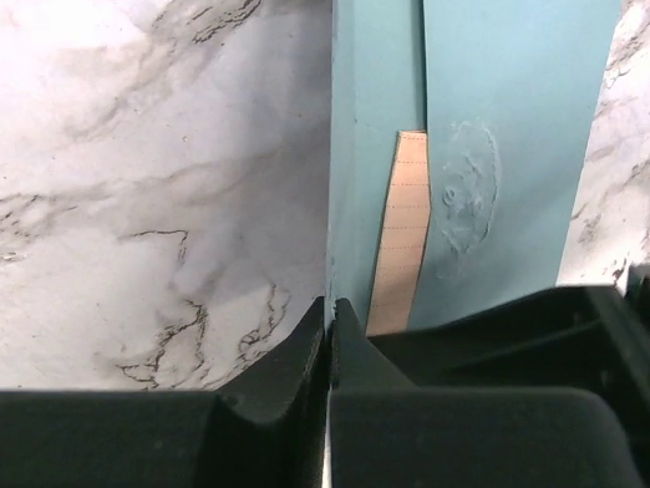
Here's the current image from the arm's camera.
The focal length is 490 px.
[request] Not the pixel distance, the real one: how far is the peach letter at column 401, row 234 from the surface at column 71, row 163?
a. 71 millimeters
b. 106 millimeters
c. 156 millimeters
d. 231 millimeters
[reply] b
[request] Relative to the surface at column 97, row 42, how far back does the peach letter at column 401, row 234 sit?
a. 65 millimeters
b. 139 millimeters
[reply] a
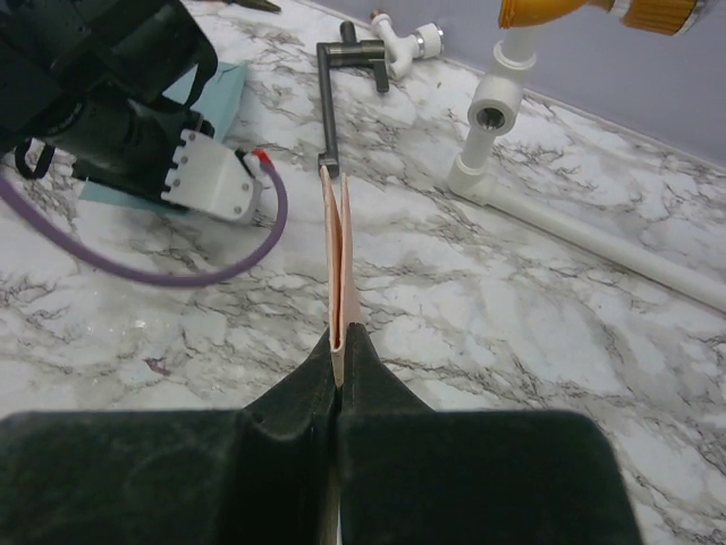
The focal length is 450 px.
[request] Not the pixel distance, the real one: how far is the surface at column 294, row 154 from the surface at column 592, row 410?
a. 866 millimeters
b. 398 millimeters
[reply] b
[request] Relative to the surface at column 107, row 111, how far back does the surface at column 296, row 135 sit?
a. 47 millimeters
b. 103 millimeters
c. 21 millimeters
d. 225 millimeters
[reply] d
